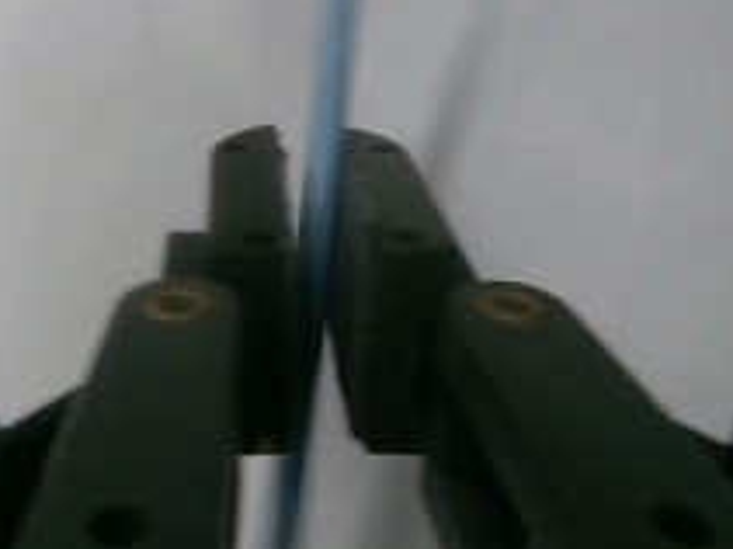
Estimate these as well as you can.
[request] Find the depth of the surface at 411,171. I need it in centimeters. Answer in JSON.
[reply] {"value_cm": 9.6}
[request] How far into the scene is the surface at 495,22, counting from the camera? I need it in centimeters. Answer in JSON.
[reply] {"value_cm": 13.1}
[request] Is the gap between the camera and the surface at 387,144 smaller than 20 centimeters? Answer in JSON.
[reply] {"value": true}
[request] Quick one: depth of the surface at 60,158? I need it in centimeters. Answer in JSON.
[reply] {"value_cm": 13.8}
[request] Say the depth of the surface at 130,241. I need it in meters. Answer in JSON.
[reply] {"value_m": 0.130}
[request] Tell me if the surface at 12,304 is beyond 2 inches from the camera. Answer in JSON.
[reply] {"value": true}
